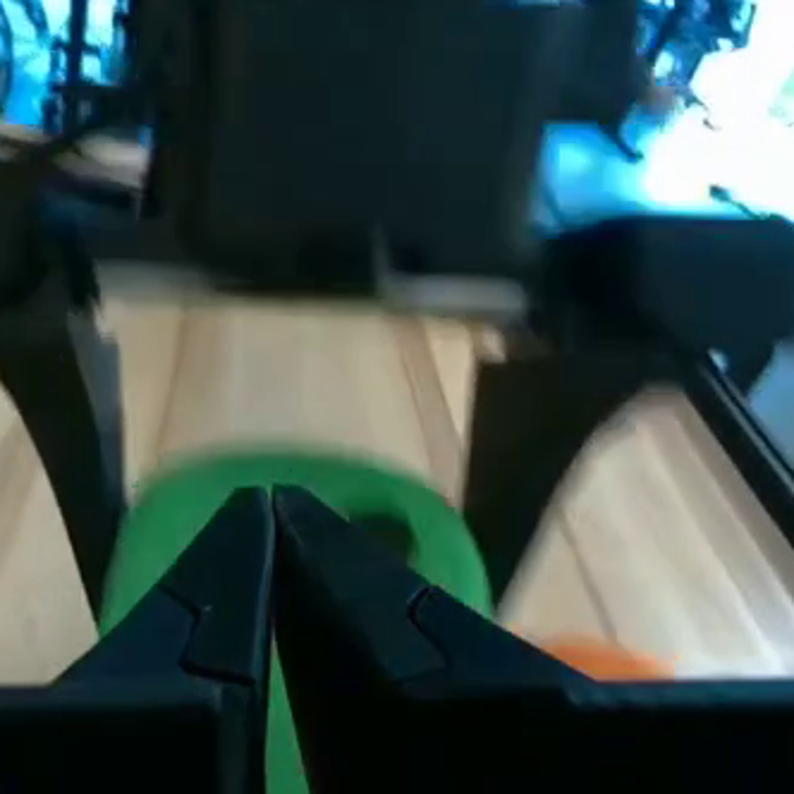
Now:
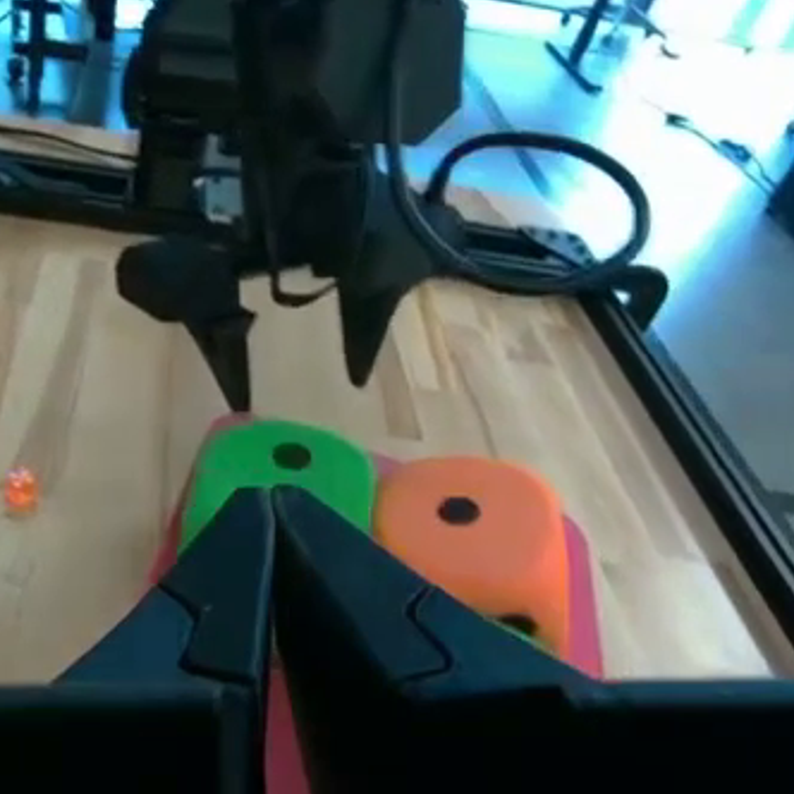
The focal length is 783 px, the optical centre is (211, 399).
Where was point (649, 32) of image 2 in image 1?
[690, 102]
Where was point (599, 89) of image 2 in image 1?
[639, 157]
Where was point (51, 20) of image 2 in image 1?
[88, 61]
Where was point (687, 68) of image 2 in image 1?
[730, 140]
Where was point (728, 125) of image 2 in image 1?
[772, 200]
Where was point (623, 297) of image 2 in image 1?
[720, 361]
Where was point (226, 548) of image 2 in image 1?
on the gripper
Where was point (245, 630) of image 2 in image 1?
on the gripper
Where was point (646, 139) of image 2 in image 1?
hidden
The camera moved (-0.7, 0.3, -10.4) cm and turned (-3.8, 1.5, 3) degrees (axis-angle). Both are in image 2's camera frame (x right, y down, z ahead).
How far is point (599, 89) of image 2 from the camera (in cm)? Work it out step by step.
Same point in image 1: (639, 157)
Lens distortion: small
Corrected for the turn = (639, 157) rotated by (3.8, -1.5, -3) degrees = (608, 81)
Shift in x = 608 − 599 = 9 px, too small to triangulate
Depth ≈ 411.7 cm
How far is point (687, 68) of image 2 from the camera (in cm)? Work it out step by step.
Same point in image 1: (730, 140)
Lens distortion: too large to triangulate
Depth ≈ 407.0 cm
